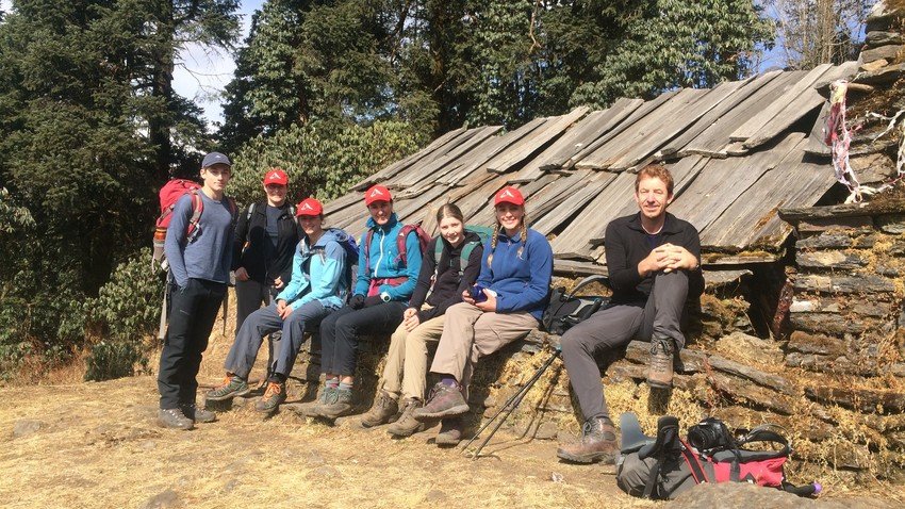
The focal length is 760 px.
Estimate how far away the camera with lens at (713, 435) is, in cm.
411.7
